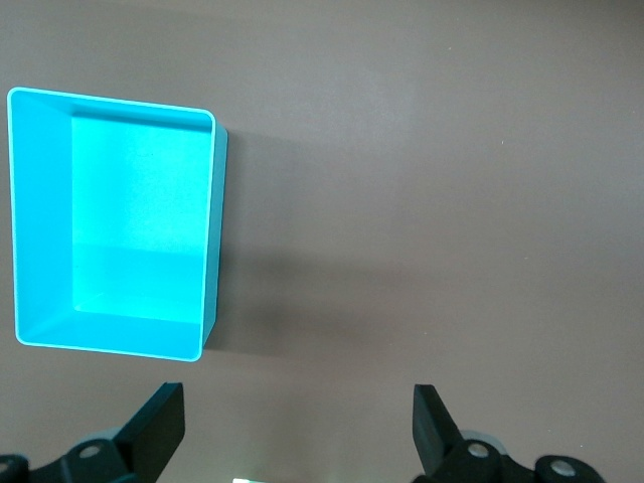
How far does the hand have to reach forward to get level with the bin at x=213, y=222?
Estimated 0.347 m.
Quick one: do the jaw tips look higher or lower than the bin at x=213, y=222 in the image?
The jaw tips are lower in the image.
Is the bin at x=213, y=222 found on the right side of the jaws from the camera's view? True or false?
False
